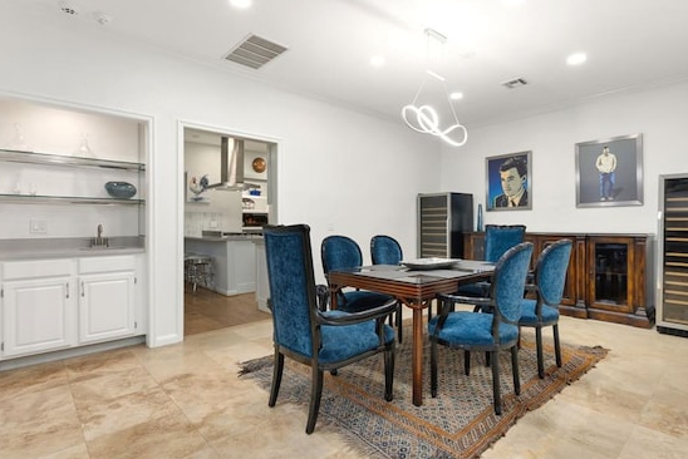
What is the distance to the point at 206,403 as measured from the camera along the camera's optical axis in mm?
2379

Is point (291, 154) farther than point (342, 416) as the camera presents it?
Yes

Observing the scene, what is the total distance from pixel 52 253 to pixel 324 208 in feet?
9.13

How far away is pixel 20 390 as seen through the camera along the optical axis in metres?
2.57

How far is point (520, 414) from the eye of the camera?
2.18 m

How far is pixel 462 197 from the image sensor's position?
574 cm

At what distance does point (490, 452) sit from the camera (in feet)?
5.99

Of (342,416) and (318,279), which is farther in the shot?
(318,279)

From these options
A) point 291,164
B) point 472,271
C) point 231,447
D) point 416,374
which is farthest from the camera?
point 291,164

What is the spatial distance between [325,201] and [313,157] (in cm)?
58

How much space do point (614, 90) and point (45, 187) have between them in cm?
623

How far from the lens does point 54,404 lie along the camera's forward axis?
2.37 meters

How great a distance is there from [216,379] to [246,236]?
3.75m

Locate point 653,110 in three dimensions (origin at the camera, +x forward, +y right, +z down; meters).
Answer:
(4.31, 3.59, -1.38)

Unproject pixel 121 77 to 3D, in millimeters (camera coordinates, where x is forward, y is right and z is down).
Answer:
(3286, -1940, -1329)

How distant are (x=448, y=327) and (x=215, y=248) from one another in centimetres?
491

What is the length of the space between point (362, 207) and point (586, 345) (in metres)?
3.04

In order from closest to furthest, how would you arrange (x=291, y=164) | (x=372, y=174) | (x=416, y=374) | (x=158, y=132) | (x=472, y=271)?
(x=416, y=374) → (x=472, y=271) → (x=158, y=132) → (x=291, y=164) → (x=372, y=174)

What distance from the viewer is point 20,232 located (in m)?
3.39

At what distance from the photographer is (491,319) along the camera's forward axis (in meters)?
2.50

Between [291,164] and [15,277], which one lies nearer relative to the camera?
[15,277]

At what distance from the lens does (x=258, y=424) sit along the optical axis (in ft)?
6.93

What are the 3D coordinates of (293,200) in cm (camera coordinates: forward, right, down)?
(448, -60, -35)
